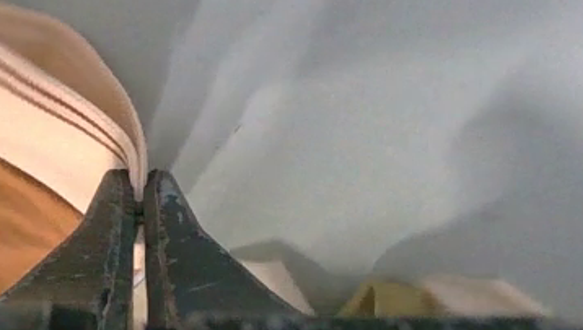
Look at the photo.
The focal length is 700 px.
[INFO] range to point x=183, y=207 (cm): 12
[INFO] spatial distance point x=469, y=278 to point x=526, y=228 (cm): 2
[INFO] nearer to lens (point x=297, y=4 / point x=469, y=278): point x=297, y=4
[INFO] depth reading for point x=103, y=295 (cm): 8
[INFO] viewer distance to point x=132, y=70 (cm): 16
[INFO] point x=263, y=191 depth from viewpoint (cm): 17
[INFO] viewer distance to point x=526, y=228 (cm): 16
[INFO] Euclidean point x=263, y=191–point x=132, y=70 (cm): 4
